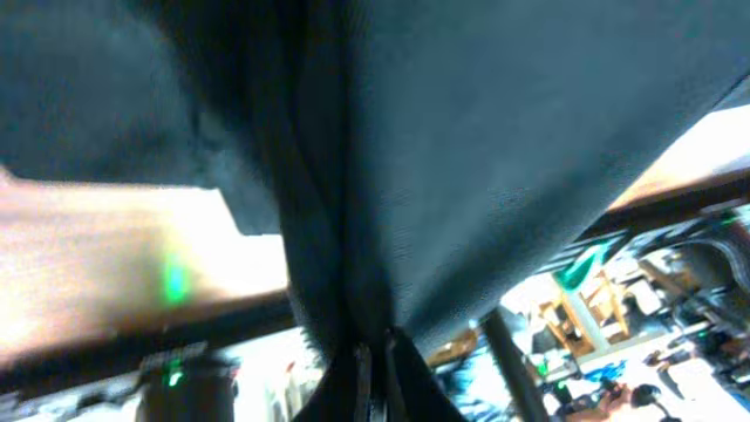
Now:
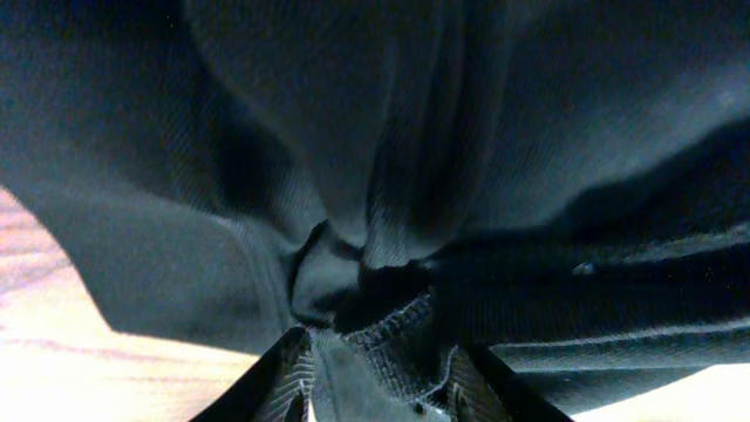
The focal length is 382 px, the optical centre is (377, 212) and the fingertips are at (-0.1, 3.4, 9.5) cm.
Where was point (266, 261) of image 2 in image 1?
[170, 96]
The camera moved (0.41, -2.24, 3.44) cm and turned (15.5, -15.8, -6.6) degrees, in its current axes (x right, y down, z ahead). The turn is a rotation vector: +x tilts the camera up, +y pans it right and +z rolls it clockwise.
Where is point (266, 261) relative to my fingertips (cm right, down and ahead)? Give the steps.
Match in image 1: (170, 96)
Lens distortion: small
Without the rotation = (170, 96) rotated by (-15.5, 15.8, 6.6) degrees = (304, 195)
Disparity in y = 195 - 261 = -66 px
Pixels from centre = 195 - 212 = -17 px
Depth = (focal length × move down - pixels from centre × move ahead) / disparity = (382 × (-2.24) - (-17) × 3.44) / (-66) = (-855.68 - (-58.48)) / (-66) = -797.2 / (-66) = 12.1 cm
Right of the camera = (x - centre x) × depth / focal length = (266 - 377) × 12.1 / 382 = -3.5 cm
Down from the camera = (y - centre y) × depth / focal length = (261 - 212) × 12.1 / 382 = 1.6 cm
From the fingertips = (right, down, depth) - fingertips = (-3.5, 1.6, 12.1) - (-0.1, 3.4, 9.5) = (-3.4, -1.8, 2.6) cm
If I closed now, would that point be between the fingertips? no
